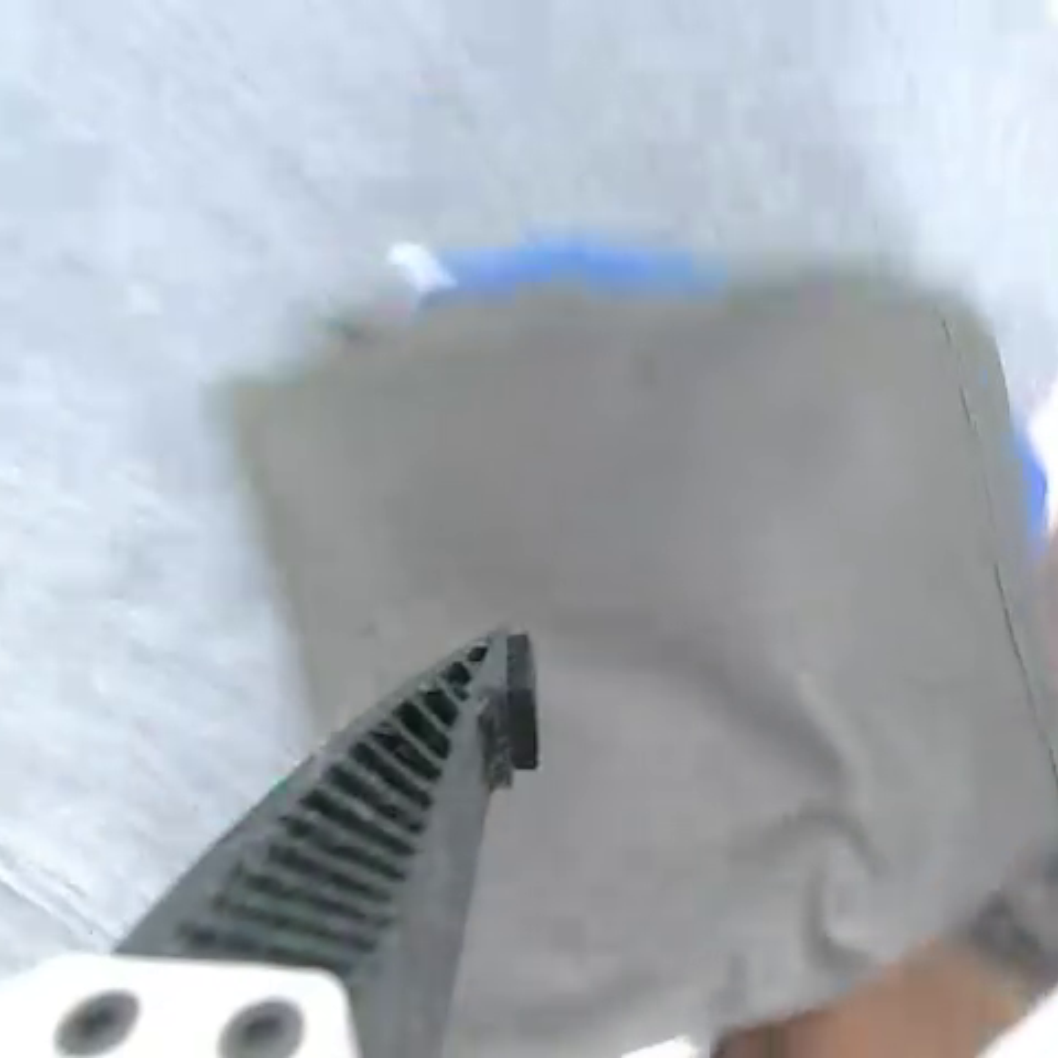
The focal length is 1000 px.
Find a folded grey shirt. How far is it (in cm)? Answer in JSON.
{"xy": [664, 640], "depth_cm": 29.4}
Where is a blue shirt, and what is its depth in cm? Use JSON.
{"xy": [556, 267], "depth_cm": 30.3}
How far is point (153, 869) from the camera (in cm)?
28.8
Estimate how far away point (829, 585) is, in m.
0.307
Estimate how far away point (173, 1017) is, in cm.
7.1
